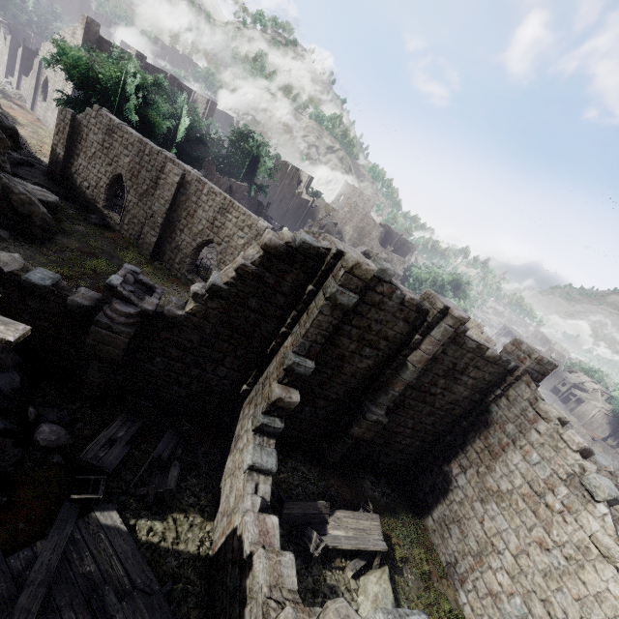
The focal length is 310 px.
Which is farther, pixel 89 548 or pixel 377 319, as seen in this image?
pixel 377 319

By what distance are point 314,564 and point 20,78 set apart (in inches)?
2434

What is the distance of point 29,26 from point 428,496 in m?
90.4

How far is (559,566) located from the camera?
9.12 m

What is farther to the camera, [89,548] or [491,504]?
[491,504]

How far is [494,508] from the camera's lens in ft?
36.7

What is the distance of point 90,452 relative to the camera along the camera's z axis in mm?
8367

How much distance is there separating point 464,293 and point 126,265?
74.3 meters

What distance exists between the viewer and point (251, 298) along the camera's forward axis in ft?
31.4

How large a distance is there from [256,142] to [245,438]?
145 feet

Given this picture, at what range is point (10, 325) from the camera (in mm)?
3736

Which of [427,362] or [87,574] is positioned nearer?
[87,574]

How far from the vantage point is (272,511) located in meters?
10.1

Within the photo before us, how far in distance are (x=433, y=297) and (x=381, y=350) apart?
262cm

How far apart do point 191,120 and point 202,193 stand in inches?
880

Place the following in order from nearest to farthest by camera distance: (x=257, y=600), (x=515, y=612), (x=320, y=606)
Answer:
1. (x=257, y=600)
2. (x=320, y=606)
3. (x=515, y=612)

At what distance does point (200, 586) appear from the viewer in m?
7.42

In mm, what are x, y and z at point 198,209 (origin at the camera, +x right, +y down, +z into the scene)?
(-6994, -6322, 19547)

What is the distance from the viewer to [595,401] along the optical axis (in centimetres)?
6775

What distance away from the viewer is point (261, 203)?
4897 cm

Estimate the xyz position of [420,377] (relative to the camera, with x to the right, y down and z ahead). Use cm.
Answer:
(434, 267, 1212)

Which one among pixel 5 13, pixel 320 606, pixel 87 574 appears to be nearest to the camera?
pixel 87 574

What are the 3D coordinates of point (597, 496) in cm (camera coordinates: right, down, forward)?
(835, 543, 898)
